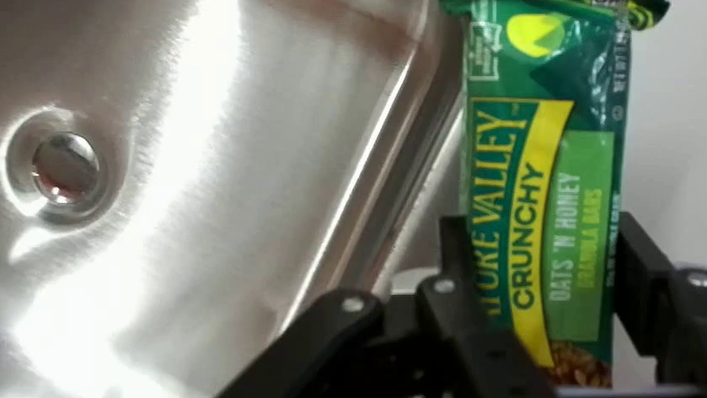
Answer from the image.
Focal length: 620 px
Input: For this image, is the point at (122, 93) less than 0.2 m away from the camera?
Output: No
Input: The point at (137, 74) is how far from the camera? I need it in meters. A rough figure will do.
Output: Roughly 0.37 m
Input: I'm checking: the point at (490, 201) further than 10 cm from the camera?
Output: Yes
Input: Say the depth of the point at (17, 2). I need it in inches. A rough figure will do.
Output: Roughly 15 in
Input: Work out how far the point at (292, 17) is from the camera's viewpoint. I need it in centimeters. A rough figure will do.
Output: Roughly 35 cm
